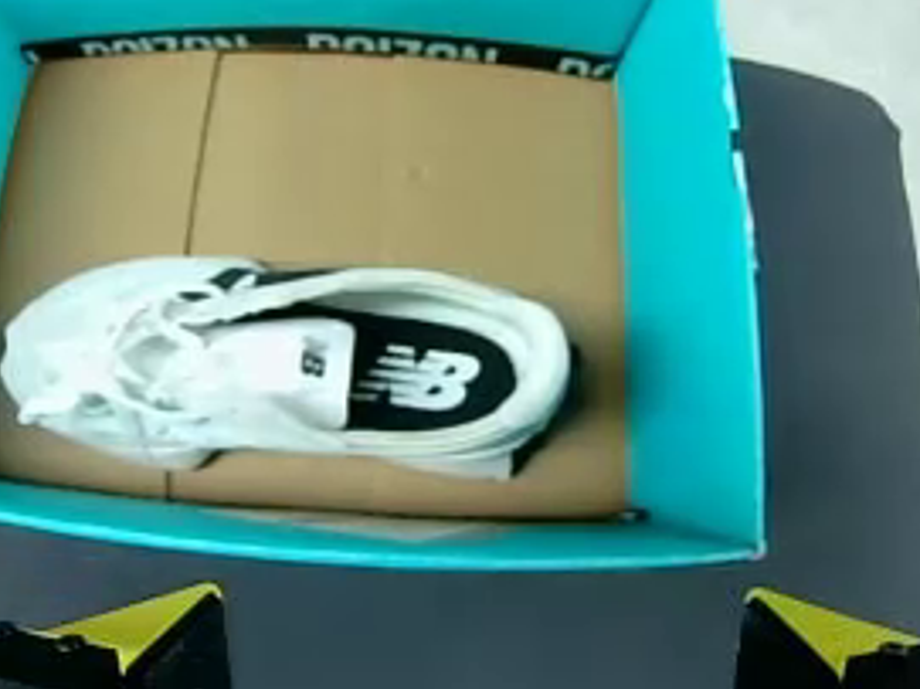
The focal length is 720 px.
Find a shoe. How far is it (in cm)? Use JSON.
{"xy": [168, 361], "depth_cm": 29.7}
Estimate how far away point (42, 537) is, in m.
0.35
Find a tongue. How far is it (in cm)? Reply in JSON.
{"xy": [290, 361], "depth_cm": 29.6}
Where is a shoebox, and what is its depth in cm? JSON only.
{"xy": [470, 83], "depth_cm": 41.8}
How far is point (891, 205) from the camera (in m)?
0.45
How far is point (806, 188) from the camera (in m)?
0.44
